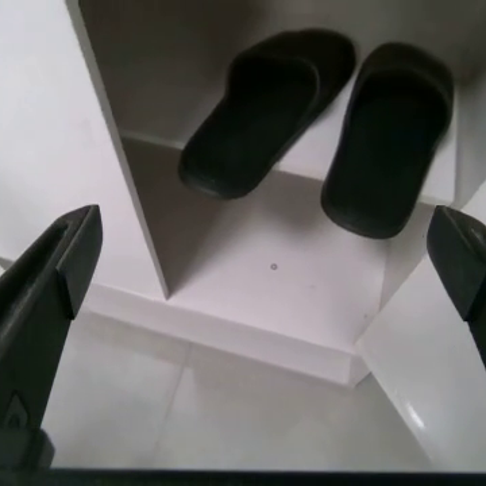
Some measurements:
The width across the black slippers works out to 8.4 cm.
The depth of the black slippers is 38.3 cm.
